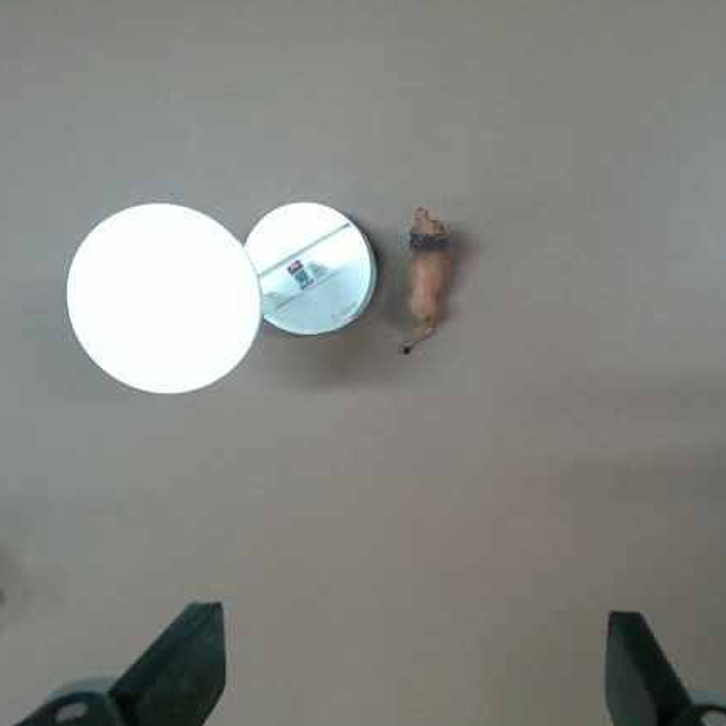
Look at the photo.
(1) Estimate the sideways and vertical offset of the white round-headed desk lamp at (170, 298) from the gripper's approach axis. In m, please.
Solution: 0.169 metres to the left; 0.105 metres up
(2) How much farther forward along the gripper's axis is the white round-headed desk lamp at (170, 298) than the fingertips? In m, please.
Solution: 0.250 metres
